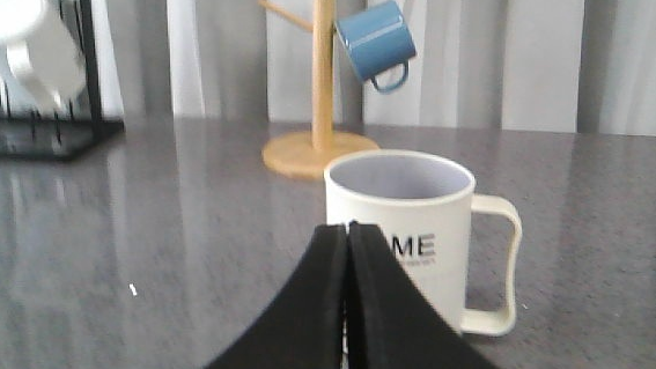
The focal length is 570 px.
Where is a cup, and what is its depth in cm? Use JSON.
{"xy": [430, 236], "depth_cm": 28.5}
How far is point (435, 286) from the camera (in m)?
0.29
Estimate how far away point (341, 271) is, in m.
0.09
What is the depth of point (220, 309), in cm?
36.2
